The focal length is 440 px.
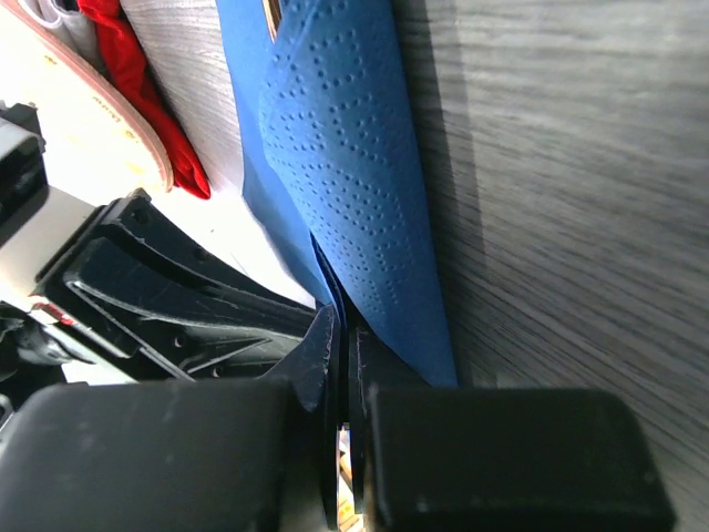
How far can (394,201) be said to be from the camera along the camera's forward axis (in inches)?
3.33

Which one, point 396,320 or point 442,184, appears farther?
point 396,320

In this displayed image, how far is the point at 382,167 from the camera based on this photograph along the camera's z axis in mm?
80

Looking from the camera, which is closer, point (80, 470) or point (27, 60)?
point (80, 470)

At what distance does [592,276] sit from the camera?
59 mm

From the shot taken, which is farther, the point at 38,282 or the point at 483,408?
the point at 38,282

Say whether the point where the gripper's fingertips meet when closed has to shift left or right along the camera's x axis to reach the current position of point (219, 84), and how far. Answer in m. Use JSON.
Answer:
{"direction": "left", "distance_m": 0.051}

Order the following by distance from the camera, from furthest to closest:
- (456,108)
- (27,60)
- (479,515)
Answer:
(27,60)
(456,108)
(479,515)

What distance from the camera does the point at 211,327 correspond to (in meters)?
0.19

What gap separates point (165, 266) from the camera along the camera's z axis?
0.20 m

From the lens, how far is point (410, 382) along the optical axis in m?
0.08

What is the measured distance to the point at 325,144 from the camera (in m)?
0.08

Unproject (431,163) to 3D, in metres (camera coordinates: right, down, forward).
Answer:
(0.013, -0.018, 0.078)

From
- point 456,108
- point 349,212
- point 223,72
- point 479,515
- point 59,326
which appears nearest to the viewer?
point 479,515

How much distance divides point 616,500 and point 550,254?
0.133 feet

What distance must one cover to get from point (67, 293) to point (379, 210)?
153 millimetres

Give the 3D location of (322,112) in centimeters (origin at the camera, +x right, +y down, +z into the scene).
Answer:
(-0.6, -2.7, 7.5)

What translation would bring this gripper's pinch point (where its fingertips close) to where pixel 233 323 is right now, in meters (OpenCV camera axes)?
(-0.052, 0.008, 0.044)

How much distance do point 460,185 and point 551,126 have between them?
0.90 inches

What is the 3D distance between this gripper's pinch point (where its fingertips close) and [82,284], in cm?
10.9

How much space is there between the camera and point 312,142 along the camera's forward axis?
0.265 ft

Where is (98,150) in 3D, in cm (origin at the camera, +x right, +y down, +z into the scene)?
(-19.5, -8.7, 32.5)

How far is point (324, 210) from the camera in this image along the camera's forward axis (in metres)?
0.09

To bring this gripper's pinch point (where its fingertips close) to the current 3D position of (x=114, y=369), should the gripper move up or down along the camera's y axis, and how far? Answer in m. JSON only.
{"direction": "down", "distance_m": 0.030}

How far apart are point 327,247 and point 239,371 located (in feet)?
0.47

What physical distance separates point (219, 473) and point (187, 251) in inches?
7.55

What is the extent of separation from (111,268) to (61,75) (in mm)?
174
